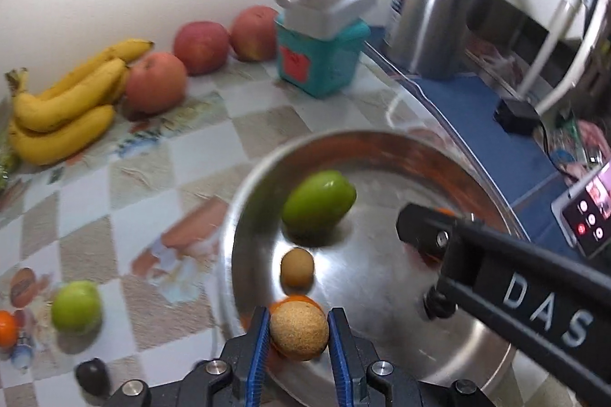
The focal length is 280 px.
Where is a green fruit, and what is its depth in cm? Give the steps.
Position in the image: (319, 205)
Endpoints: (298, 185), (336, 223)
Size in pixels = sqrt((336 - 298)^2 + (223 - 185)^2) = 54 px
Actual size: about 3.7 cm
Depth = focal length * actual size / size in pixels = 280 * 3.7 / 54 = 19.2 cm
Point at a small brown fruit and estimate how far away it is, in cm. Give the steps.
Position in the image: (298, 269)
Endpoints: (280, 268), (314, 268)
Size in pixels = 314 - 280 = 34 px
Actual size: about 2.2 cm
Depth = focal length * actual size / size in pixels = 280 * 2.2 / 34 = 18.1 cm
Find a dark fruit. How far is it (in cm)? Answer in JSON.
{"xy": [93, 375], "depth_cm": 14.0}
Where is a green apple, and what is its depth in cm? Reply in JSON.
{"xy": [77, 308], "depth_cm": 14.7}
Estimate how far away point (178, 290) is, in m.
0.189
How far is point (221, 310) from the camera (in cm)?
18.6
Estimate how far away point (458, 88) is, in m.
0.323
